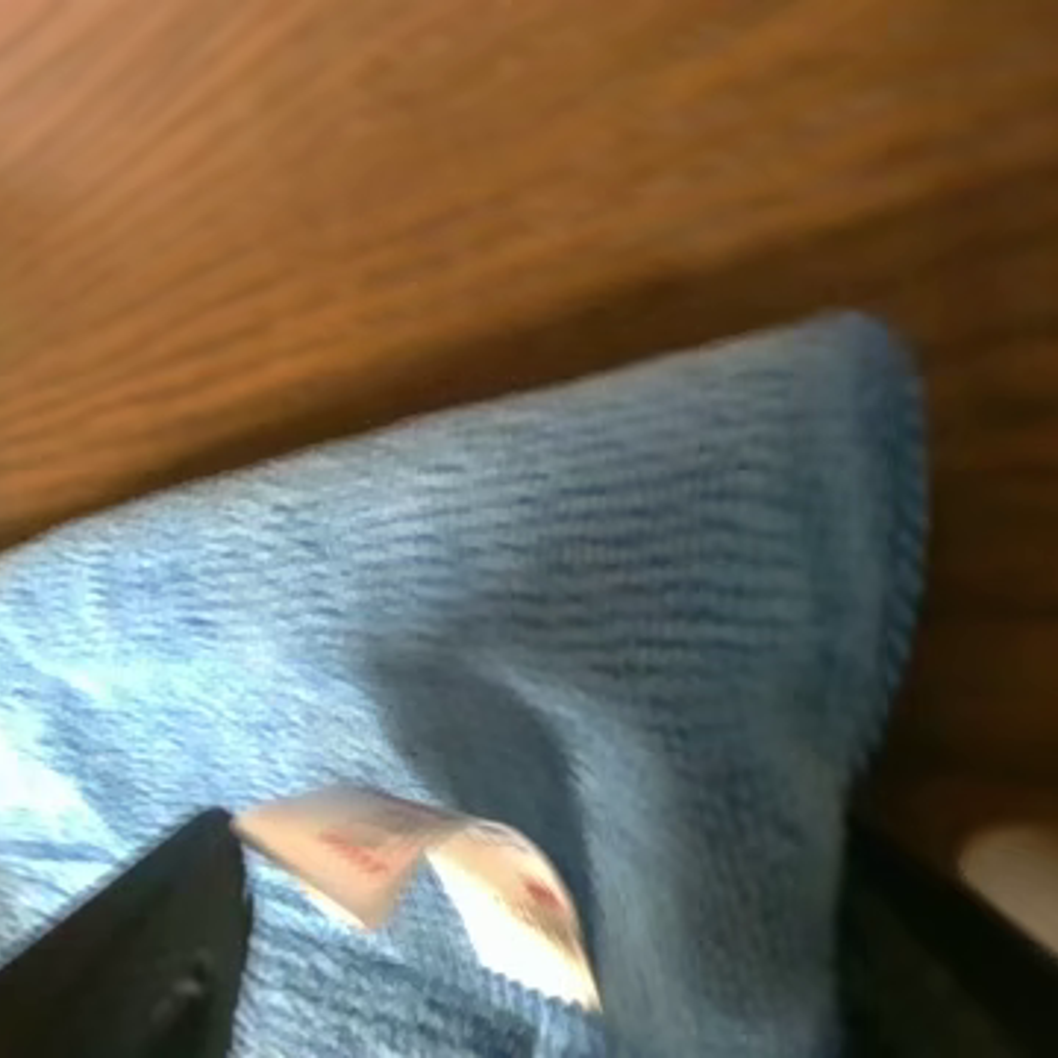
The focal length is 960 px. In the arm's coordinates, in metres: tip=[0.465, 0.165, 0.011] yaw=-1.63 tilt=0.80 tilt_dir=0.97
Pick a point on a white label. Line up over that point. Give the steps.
White label: pixel (351, 839)
Going straight down, the gripper lands at: (542, 856)
Gap right in the picture: about -0.022 m
Gap up in the picture: about -0.001 m
Picture right, in the arm's axes = (cos(yaw), sin(yaw)) = (cos(-1.63), sin(-1.63)) = (-0.059, -0.998)
Picture up, in the arm's axes = (-sin(yaw), cos(yaw)) = (0.998, -0.059)
Move = gap right * picture right + gap up * picture up = -0.022 * (-0.059, -0.998) + (-0.001) * (0.998, -0.059) = (0.000, 0.022) m
New position = tip + move = (0.465, 0.165) + (0.000, 0.022) = (0.465, 0.187) m
Distance to move = sqrt(0.000^2 + 0.022^2) = 0.022 m
Lined up to begin with (within 0.02 m)? 0.022 >= 0.02, so no
